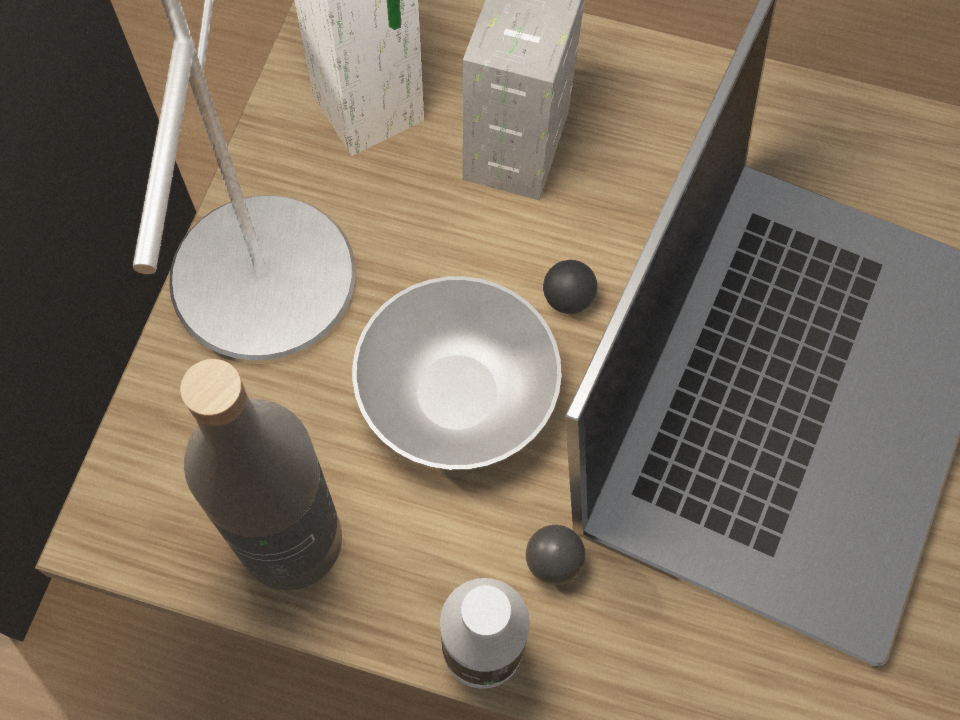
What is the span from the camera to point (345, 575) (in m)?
0.863

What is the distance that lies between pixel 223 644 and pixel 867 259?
970mm

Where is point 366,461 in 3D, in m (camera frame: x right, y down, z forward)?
(-0.086, 0.077, 0.897)

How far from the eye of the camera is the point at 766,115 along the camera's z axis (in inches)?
40.32

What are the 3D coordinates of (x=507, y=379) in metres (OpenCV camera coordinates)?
(0.021, 0.015, 0.919)

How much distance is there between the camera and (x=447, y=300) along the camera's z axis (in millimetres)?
919

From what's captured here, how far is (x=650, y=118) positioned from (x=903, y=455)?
13.85 inches

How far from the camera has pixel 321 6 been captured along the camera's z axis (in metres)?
0.845

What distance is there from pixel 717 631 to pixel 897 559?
0.142 m

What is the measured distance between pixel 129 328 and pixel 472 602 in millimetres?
995

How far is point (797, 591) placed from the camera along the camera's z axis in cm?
85.1

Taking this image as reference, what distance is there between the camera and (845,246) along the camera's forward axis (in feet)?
3.154

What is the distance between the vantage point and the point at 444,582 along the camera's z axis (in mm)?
862

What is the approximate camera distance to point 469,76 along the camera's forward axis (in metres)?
0.861

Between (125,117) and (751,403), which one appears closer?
(751,403)

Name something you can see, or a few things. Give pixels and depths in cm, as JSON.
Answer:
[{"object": "box", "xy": [518, 91], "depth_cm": 86.0}, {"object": "bottle", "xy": [259, 480], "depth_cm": 66.7}]

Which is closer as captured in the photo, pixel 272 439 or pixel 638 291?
pixel 272 439
